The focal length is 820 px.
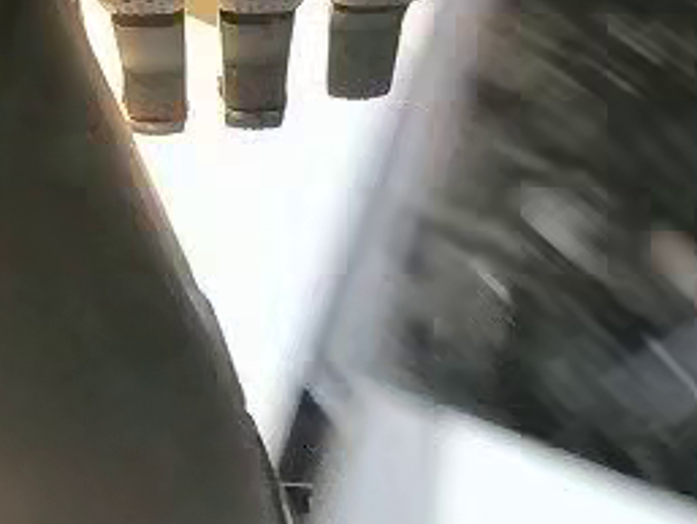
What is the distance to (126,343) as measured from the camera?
6.4cm

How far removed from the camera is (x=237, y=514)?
81 mm

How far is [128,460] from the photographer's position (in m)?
0.068

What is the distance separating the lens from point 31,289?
57mm

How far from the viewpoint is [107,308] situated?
62 millimetres

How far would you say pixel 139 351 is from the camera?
66 millimetres

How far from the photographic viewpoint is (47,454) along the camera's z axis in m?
0.063
